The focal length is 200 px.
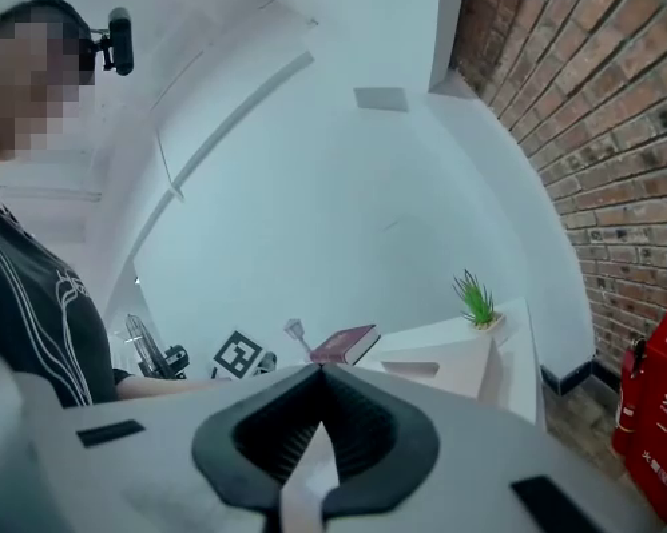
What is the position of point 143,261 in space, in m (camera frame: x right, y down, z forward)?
(-1.646, -0.027, 1.361)

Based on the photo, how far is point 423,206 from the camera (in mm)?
767

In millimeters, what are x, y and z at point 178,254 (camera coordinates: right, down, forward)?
(-1079, -74, 1196)

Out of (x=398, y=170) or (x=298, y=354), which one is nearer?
(x=398, y=170)

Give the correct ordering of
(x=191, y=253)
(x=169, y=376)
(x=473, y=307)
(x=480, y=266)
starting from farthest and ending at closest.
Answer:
(x=191, y=253) → (x=169, y=376) → (x=480, y=266) → (x=473, y=307)

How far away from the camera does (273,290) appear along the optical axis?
1.00 meters

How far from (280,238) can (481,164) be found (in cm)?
89.7

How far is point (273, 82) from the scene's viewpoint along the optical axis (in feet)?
2.83

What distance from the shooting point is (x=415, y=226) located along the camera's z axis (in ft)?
2.58

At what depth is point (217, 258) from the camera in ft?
3.57

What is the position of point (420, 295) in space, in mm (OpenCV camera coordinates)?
(362, 125, 807)

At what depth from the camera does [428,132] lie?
706 millimetres

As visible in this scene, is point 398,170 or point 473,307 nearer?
point 473,307

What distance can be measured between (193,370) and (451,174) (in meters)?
2.06

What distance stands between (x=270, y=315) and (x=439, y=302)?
80.9cm

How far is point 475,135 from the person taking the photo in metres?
0.55

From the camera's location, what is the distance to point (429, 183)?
749 mm

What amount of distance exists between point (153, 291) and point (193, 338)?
1.967 ft

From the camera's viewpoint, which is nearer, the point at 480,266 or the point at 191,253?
the point at 480,266

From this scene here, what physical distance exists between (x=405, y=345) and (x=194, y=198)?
1.40 meters

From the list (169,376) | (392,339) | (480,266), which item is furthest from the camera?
(169,376)

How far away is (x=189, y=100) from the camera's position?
3.354ft

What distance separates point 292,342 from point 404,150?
105.4 centimetres
